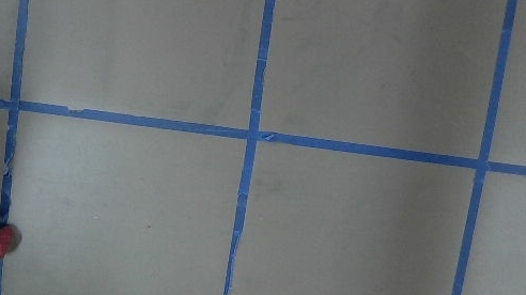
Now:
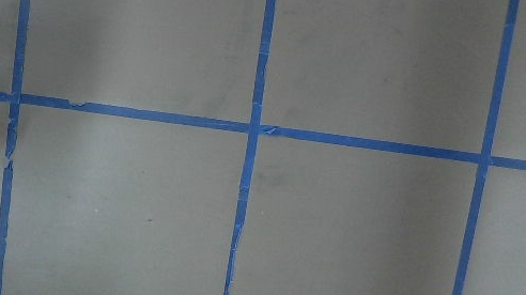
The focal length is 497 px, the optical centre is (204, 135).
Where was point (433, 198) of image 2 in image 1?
[431, 203]
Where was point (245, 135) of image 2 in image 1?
[243, 141]
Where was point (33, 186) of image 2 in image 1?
[32, 193]
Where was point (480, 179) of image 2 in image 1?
[478, 184]
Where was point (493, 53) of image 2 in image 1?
[490, 59]
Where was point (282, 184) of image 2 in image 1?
[281, 190]
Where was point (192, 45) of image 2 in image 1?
[191, 52]
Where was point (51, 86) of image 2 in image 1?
[50, 93]
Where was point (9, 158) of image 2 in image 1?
[8, 165]
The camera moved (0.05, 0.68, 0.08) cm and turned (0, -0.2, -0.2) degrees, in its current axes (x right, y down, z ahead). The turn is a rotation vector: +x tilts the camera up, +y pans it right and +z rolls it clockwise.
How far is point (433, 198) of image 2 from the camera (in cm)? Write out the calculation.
Same point in image 1: (431, 203)
Lens distortion: small
Without the rotation = (431, 203) rotated by (0, 0.2, 0.2) degrees = (433, 204)
Parallax in y = 204 - 198 = 6 px, too small to triangulate
Estimated depth: about 51.1 cm
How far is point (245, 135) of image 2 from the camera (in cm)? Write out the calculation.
Same point in image 1: (243, 141)
Lens distortion: small
Without the rotation = (243, 141) rotated by (0, 0.2, 0.2) degrees = (245, 141)
Parallax in y = 141 - 135 = 6 px, too small to triangulate
Estimated depth: about 50.5 cm
